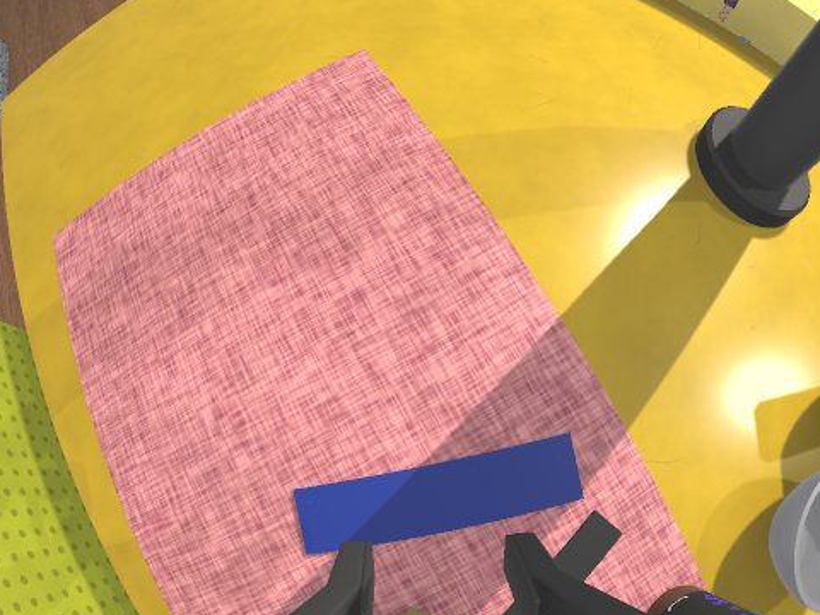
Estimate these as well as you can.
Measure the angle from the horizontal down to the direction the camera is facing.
Roughly 72°.
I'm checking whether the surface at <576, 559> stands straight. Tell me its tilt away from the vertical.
Roughly 90°.
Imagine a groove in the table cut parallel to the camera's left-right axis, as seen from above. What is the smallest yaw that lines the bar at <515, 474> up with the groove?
Roughly 11°.
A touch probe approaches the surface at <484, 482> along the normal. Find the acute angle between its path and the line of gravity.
Roughly 0°.
